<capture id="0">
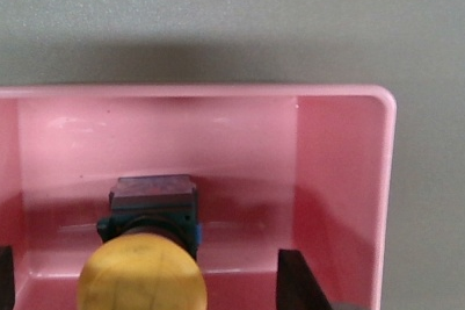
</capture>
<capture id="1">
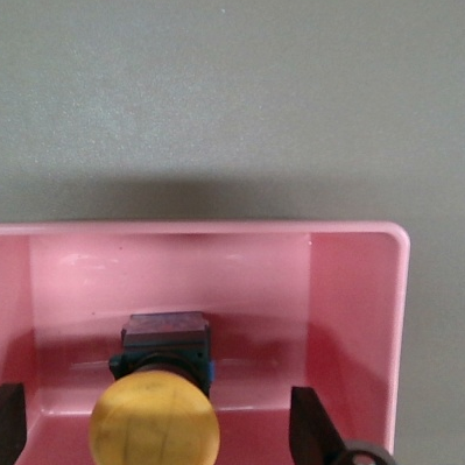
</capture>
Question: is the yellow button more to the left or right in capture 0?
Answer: left

